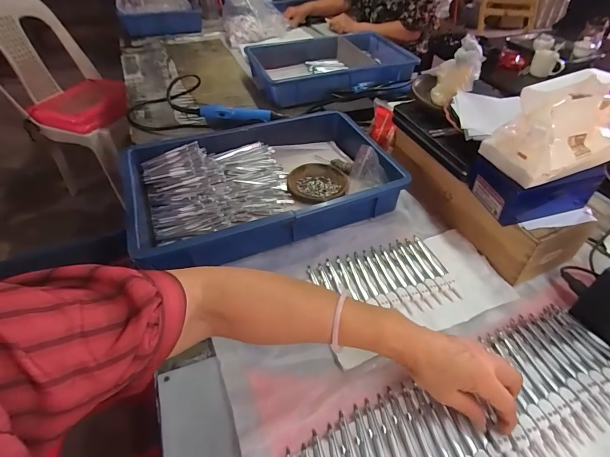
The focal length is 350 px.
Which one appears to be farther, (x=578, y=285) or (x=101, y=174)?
(x=101, y=174)

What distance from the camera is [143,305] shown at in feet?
0.887

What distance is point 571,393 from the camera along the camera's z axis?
14.33 inches

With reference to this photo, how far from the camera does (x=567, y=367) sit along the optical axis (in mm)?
389

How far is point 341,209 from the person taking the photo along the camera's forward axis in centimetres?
55.5

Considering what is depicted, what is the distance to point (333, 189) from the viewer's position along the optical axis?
2.149ft

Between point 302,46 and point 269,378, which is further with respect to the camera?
point 302,46

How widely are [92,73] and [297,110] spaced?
1.406 meters

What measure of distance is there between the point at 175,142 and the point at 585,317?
0.724 m

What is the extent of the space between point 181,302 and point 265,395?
154mm

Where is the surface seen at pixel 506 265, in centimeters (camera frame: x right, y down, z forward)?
(29.6, 5.4, 48.1)

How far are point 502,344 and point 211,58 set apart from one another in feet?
4.121

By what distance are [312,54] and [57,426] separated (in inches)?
44.84

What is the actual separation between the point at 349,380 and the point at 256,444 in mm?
115

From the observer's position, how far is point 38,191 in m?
1.925

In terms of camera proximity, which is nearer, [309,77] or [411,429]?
[411,429]

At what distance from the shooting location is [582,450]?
1.110 ft

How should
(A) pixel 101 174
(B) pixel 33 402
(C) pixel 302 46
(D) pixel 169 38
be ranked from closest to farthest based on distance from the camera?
(B) pixel 33 402 → (C) pixel 302 46 → (D) pixel 169 38 → (A) pixel 101 174

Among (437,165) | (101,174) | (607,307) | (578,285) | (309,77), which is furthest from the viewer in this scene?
(101,174)

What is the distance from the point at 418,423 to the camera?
369 mm

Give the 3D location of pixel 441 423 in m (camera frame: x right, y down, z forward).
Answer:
(0.150, 0.214, 0.367)

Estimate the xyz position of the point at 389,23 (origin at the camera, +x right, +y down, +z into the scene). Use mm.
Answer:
(338, -814, 1352)

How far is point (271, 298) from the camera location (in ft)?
1.110
